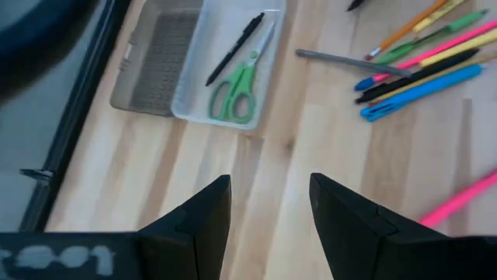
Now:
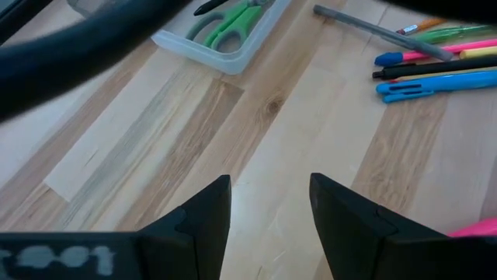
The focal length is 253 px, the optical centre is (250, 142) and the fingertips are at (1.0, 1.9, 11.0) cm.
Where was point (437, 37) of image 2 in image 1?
[398, 55]
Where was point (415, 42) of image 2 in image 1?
[380, 66]
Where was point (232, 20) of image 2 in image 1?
[237, 83]
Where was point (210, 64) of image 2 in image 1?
[231, 126]
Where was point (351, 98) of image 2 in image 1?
[344, 124]
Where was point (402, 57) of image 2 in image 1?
[373, 81]
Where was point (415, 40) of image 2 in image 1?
[380, 64]
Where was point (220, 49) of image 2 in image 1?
[236, 113]
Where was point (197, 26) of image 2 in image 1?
[212, 97]
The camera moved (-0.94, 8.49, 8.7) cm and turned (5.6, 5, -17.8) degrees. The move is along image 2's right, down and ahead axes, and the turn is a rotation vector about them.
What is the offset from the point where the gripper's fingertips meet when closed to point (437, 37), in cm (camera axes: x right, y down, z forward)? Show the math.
Same point in image 1: (398, 55)
Lens distortion: small
Corrected for the turn = (398, 55) rotated by (-5.6, -5, 17.8) degrees = (382, 127)
Shift in y = 127 - 37 = 90 px
Pixels from centre = 127 - 142 = -15 px
Depth = (focal length * move down - pixels from centre * move ahead) / shift = (253 * 8.49 - (-15) * 8.7) / 90 = (2147.97 - (-130.5)) / 90 = 2278.47 / 90 = 25.3 cm
Right of the camera ~ 19.1 cm
Down from the camera ~ -10.7 cm
From the fingertips = (right, down, depth) - fingertips = (19.1, -10.7, 25.3) - (1.0, 1.9, 11.0) = (18.1, -12.6, 14.3) cm
Between the fingers? no
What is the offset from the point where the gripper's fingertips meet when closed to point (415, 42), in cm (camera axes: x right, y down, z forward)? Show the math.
Same point in image 1: (380, 66)
Lens distortion: small
Corrected for the turn = (380, 66) rotated by (-5.6, -5, 17.8) degrees = (364, 132)
Shift in y = 132 - 42 = 90 px
Pixels from centre = 132 - 142 = -10 px
Depth = (focal length * move down - pixels from centre * move ahead) / shift = (253 * 8.49 - (-10) * 8.7) / 90 = (2147.97 - (-87)) / 90 = 2234.97 / 90 = 24.8 cm
Right of the camera ~ 16.4 cm
Down from the camera ~ -10.0 cm
From the fingertips = (right, down, depth) - fingertips = (16.4, -10.0, 24.8) - (1.0, 1.9, 11.0) = (15.4, -11.9, 13.8) cm
Between the fingers? no
